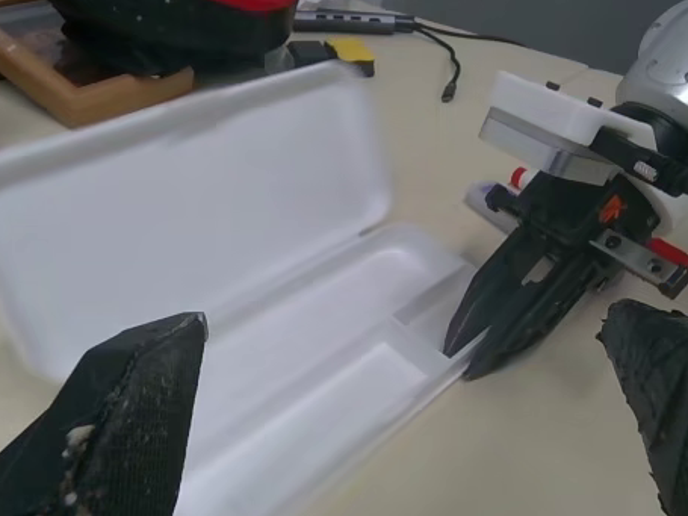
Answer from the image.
I want to know how far the pencil case at pixel (x=227, y=292) is from the camera. (Unit: inches) Roughly is fine.
=> 12 inches
Work out how far point (x=678, y=55) is from the camera's viewpoint. (Unit: inches) Roughly is fine.
=> 10 inches
What distance separates point (x=86, y=38) from the pencil case at pixel (x=227, y=292), in inches? Roughly is fine.
=> 12 inches
